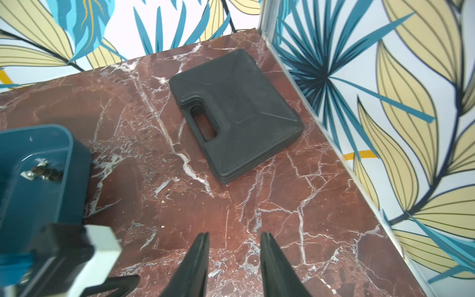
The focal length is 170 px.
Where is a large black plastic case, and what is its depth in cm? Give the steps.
Pixel: (225, 88)
Endpoints: (212, 60), (264, 160)
Size in pixels = √((264 - 212)² + (160 - 60)²) = 113 px
True size ≈ 22.9 cm
Depth = focal length · true size / size in pixels = 170 · 22.9 / 113 = 34.5 cm
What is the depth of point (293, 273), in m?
0.066
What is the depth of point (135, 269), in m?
0.273
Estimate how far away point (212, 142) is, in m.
0.291
